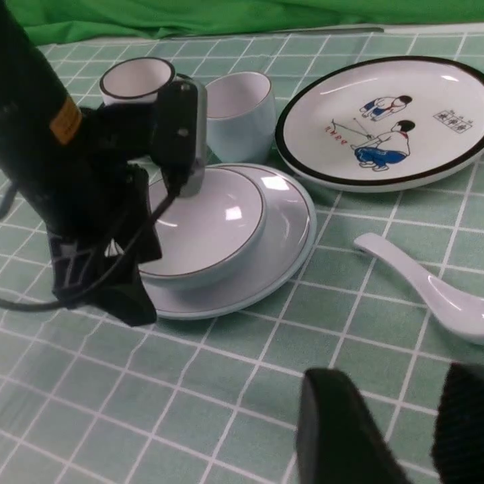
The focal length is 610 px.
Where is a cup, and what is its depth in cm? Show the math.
Position in the image: (240, 95)
Edges: (240, 72), (242, 162)
Apparent size = √((242 − 240)² + (162 − 72)²) = 90 px
Actual size ≈ 8.3 cm
Depth = focal length × actual size ÷ apparent size = 610 × 8.3 ÷ 90 = 56.3 cm
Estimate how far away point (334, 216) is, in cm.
51.3
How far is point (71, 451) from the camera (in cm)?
43.3
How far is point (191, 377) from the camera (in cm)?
44.5
